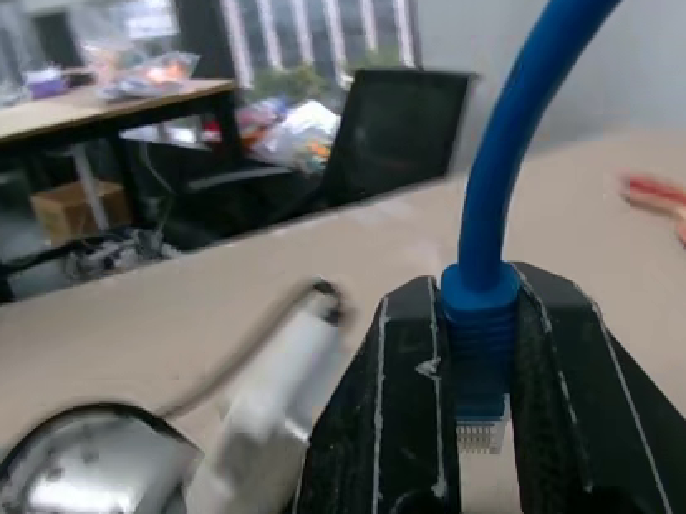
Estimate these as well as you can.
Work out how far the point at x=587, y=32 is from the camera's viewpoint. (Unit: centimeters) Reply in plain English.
Maybe 6.3cm.

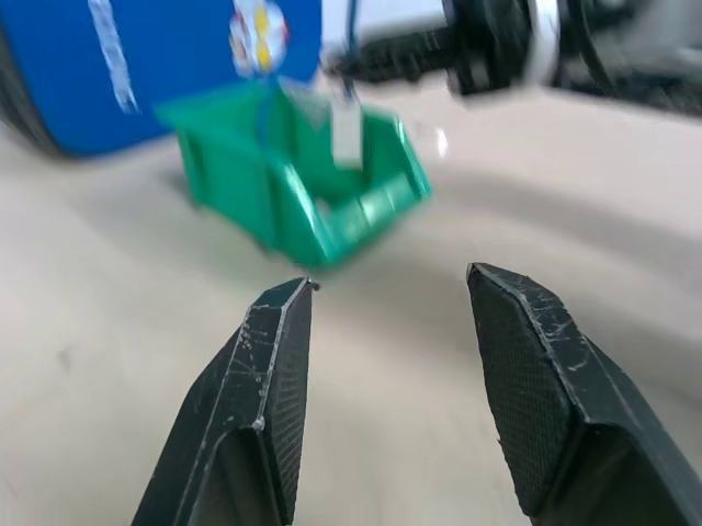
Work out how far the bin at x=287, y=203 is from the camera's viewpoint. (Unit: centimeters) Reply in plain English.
Maybe 24.8cm.

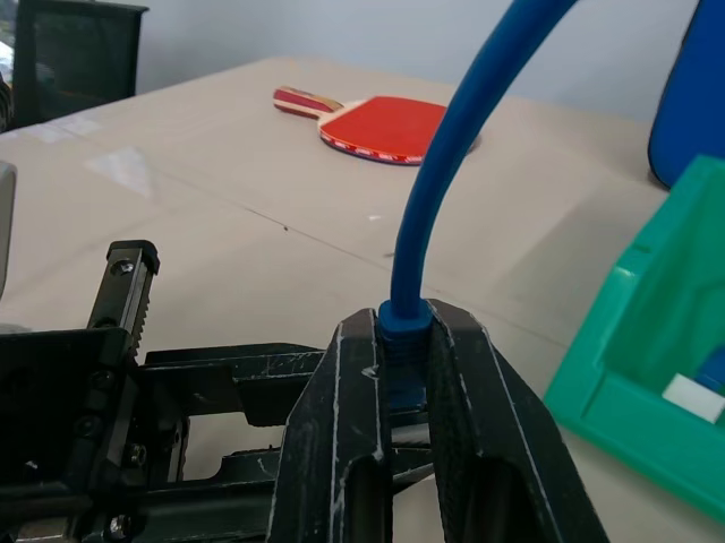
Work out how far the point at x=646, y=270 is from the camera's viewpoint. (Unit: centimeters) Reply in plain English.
Maybe 14.7cm.

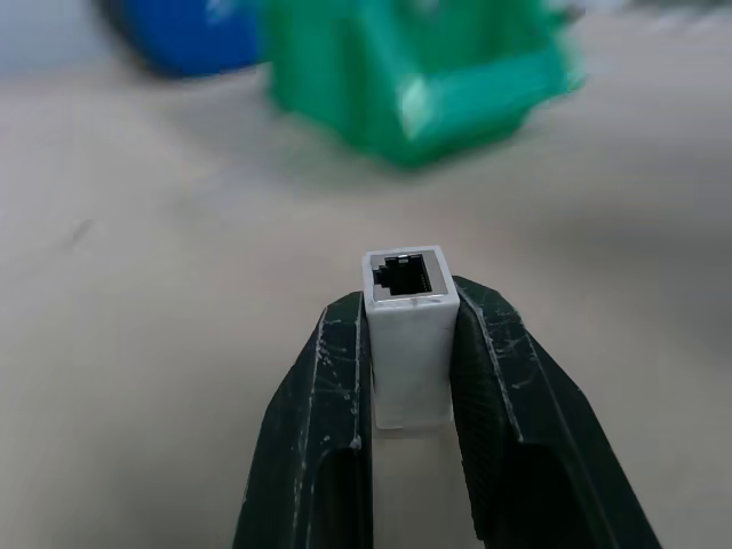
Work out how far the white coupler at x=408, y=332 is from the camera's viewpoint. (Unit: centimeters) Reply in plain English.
Maybe 8.5cm.

